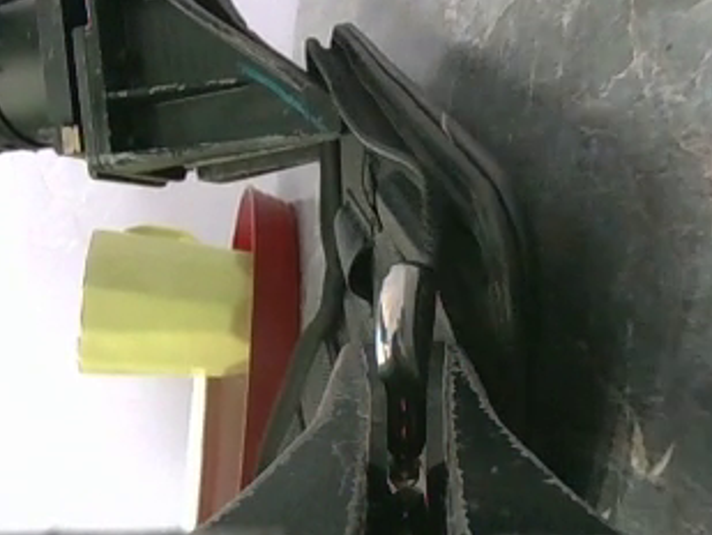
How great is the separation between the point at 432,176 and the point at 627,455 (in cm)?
6.9

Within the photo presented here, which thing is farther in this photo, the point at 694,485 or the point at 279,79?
the point at 279,79

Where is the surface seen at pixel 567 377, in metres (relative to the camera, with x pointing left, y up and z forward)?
(-0.040, -0.020, 0.167)

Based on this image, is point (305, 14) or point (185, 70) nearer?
point (185, 70)

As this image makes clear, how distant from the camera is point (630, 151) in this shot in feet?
0.489

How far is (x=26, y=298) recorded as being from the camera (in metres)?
0.783

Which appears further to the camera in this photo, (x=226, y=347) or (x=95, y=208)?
(x=95, y=208)

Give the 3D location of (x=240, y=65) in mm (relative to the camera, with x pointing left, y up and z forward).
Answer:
(39, 69, 308)

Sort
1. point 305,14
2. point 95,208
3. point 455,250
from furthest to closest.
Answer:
point 95,208 > point 305,14 > point 455,250

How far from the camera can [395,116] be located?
219 mm

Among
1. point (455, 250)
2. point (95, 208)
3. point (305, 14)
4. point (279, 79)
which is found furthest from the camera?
point (95, 208)

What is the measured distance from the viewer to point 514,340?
0.161 m

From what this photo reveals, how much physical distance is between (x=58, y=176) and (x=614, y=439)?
68.4 cm

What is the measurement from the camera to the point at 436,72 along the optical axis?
276 mm

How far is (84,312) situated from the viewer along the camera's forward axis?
0.497 m

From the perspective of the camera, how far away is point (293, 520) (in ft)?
0.266

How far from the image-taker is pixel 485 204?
0.548 feet

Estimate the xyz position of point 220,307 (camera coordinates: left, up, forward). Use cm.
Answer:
(7.5, -2.2, 51.6)

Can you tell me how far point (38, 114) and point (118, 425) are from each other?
535 mm

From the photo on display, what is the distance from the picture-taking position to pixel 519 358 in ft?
0.530

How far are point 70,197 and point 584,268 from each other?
66.5cm

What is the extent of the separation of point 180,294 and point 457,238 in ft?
1.183

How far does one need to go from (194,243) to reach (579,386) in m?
0.398
